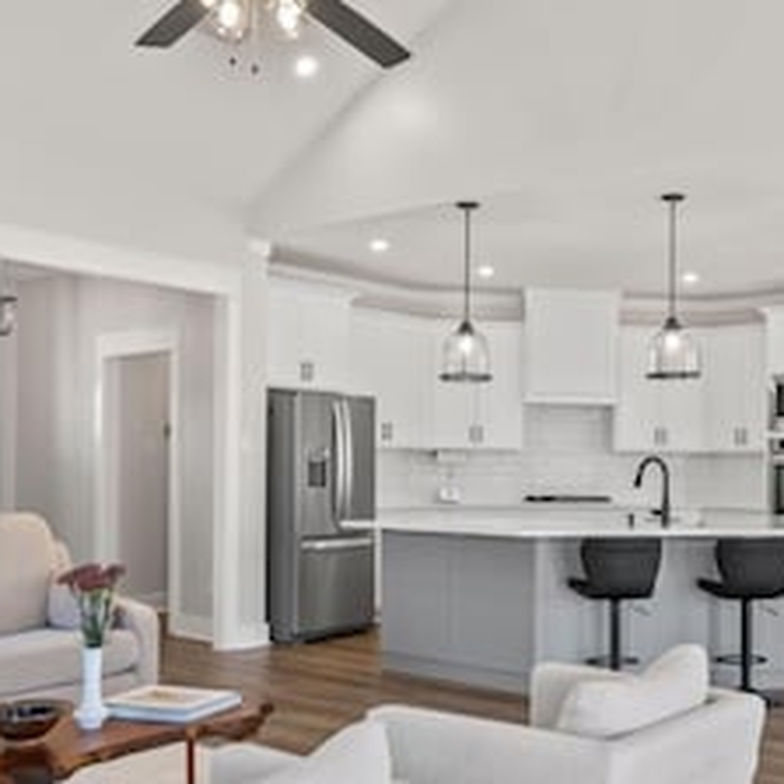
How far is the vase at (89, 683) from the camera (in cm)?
333.8
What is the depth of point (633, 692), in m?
2.62
